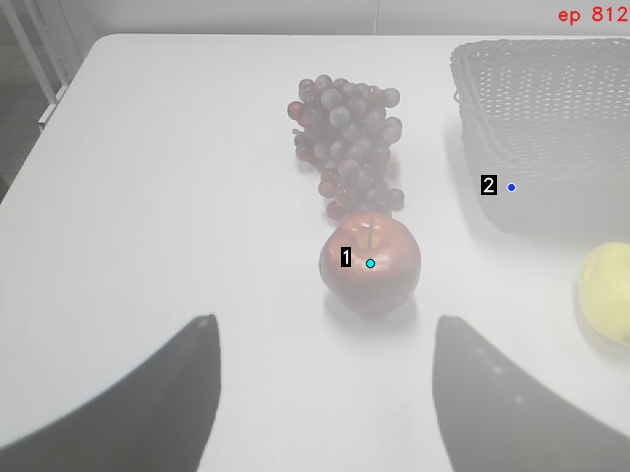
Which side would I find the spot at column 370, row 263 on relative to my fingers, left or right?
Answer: Should be right.
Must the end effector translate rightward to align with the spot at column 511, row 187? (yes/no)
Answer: Yes.
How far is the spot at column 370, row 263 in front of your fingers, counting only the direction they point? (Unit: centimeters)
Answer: About 18.0 centimeters along the axis.
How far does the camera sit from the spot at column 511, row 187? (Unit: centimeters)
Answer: 35.1 centimeters, roughly.
